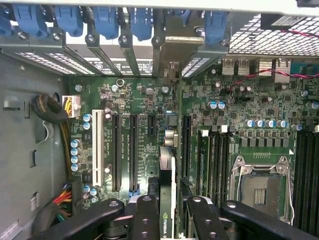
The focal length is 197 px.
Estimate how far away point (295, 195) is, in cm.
24.3
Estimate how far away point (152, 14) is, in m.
0.11
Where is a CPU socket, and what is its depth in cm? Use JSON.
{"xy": [261, 190], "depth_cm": 24.1}
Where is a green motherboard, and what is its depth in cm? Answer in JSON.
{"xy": [125, 100], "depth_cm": 22.9}
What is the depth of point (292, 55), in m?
0.20
